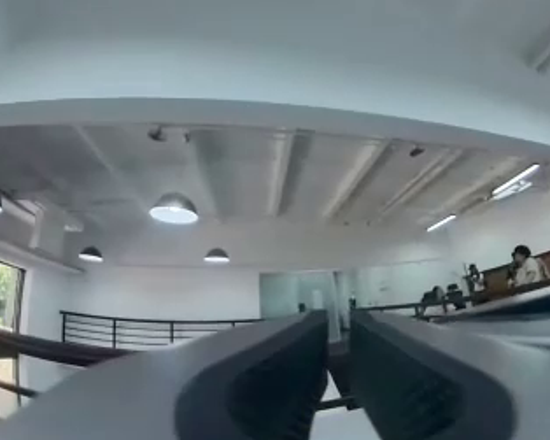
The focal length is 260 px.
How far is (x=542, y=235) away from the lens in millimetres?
4129

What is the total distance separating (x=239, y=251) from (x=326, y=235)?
2.403m

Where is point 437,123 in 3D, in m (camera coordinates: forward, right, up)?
(1.422, 1.042, 0.623)

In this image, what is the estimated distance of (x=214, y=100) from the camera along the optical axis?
133.0 cm

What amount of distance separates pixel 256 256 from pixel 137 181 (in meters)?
3.428

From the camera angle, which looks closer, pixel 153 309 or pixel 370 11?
pixel 370 11

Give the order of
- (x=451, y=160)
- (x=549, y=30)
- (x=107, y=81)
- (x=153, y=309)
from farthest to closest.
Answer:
(x=153, y=309), (x=451, y=160), (x=549, y=30), (x=107, y=81)

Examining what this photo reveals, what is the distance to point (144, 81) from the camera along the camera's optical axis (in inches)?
52.76

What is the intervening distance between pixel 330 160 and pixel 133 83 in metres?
3.937

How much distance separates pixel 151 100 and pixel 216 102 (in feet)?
1.153

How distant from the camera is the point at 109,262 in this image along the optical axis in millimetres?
6506

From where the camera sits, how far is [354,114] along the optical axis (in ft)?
4.582

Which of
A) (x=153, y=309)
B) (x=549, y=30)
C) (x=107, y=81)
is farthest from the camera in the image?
(x=153, y=309)

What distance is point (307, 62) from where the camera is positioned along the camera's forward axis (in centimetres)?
148.8

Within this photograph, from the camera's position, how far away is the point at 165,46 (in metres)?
1.452

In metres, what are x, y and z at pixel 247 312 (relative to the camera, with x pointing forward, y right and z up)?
(6.733, -0.723, -2.336)

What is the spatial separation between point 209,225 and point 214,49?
5.848 m

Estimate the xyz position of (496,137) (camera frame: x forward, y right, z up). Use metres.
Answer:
(1.498, 1.685, 0.607)

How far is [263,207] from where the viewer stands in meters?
6.590

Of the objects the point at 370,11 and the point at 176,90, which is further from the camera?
the point at 370,11

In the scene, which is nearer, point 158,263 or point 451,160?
point 451,160

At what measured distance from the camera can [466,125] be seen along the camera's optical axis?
1447mm

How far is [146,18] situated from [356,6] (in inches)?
67.33
